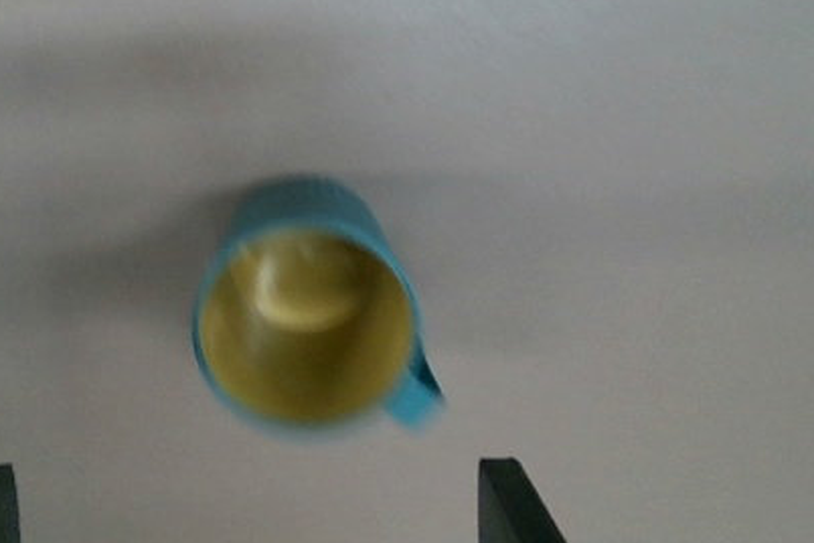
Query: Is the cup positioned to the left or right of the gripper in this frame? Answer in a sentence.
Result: The answer is right.
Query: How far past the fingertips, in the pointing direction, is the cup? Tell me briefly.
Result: 21.4 cm in the pointing direction.
